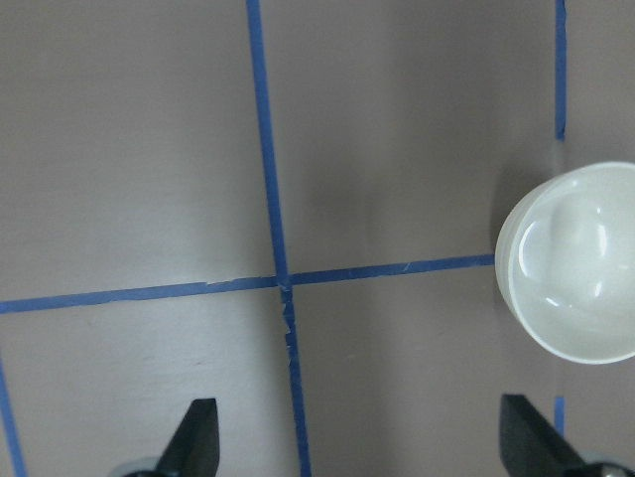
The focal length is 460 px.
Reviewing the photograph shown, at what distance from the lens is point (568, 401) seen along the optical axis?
42.9cm

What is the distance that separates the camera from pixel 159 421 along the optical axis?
39.2 cm

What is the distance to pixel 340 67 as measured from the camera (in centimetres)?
36.0

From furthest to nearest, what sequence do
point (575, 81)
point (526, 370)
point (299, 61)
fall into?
point (526, 370) → point (575, 81) → point (299, 61)

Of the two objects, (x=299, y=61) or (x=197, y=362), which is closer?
(x=299, y=61)

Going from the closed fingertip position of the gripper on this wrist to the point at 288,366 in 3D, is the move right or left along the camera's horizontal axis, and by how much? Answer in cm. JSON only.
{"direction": "left", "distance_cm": 4.0}

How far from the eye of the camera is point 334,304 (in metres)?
0.390

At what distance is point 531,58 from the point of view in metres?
0.373

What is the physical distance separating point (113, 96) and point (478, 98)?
0.939 feet

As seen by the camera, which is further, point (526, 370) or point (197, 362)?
point (526, 370)

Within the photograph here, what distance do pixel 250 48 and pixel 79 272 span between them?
22.1 cm

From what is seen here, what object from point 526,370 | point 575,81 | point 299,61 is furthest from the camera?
point 526,370

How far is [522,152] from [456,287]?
0.126 m

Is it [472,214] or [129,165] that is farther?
[472,214]

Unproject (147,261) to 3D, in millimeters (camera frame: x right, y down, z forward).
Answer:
(-139, 17, 369)

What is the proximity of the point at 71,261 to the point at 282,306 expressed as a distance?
170 mm

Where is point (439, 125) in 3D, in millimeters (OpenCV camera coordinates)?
(97, -93, 375)

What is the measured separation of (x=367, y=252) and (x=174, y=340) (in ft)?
0.579

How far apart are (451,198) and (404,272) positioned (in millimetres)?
74

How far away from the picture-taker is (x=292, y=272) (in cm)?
38.2

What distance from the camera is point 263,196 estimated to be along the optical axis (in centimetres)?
37.0

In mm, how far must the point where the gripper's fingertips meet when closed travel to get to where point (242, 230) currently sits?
234

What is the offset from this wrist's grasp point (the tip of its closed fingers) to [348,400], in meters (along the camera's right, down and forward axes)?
(0.013, 0.084, 0.246)

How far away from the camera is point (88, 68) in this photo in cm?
34.2

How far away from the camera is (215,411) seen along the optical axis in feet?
0.474

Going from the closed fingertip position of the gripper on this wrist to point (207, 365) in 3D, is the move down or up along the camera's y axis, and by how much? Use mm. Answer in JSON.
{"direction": "down", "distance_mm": 48}

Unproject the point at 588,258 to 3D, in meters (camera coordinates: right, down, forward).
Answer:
(0.232, 0.016, 0.396)
